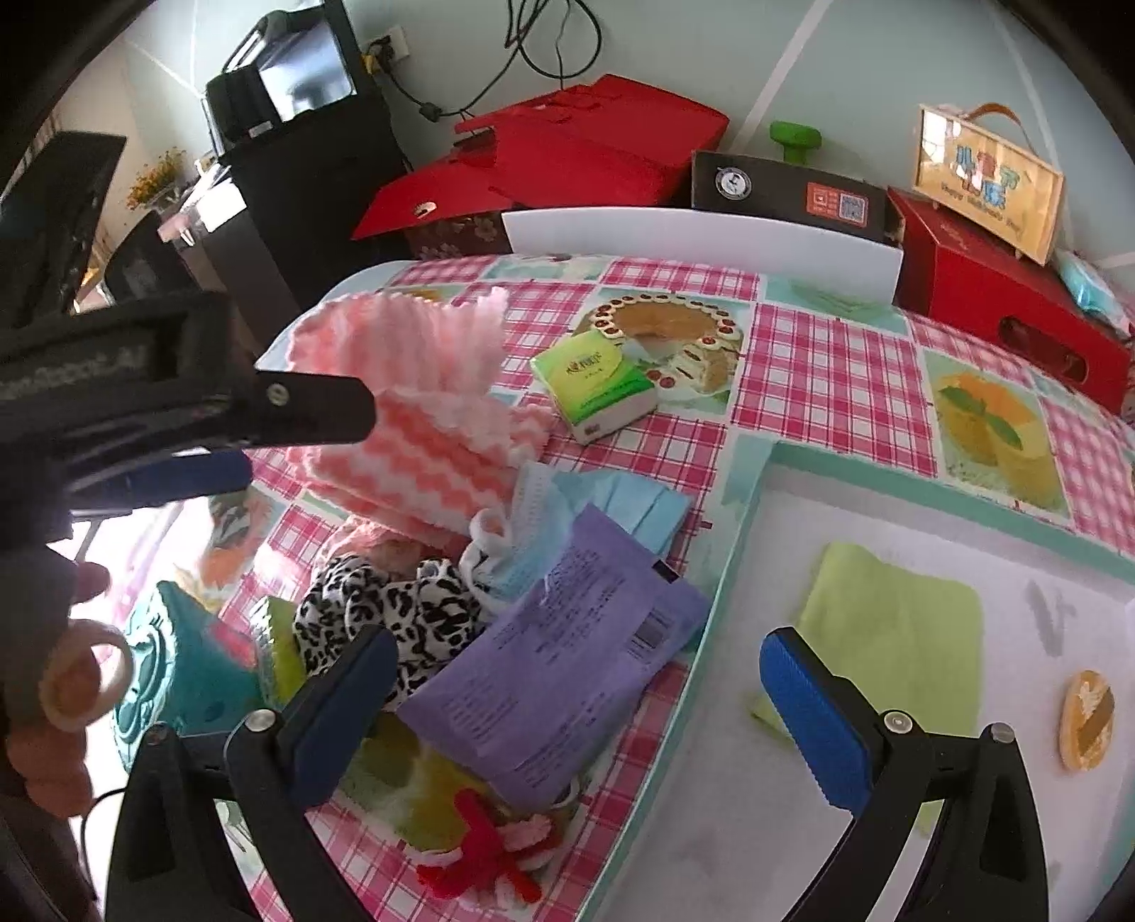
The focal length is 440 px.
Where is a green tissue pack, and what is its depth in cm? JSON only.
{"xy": [596, 384], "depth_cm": 21.4}
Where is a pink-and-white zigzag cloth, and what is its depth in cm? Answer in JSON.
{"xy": [419, 398], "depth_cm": 15.2}
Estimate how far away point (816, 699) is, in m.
0.074
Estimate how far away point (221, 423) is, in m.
0.061
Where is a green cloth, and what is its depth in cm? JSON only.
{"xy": [894, 625], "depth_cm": 13.1}
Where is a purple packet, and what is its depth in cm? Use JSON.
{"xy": [561, 667], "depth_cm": 13.4}
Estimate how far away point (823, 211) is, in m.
0.264
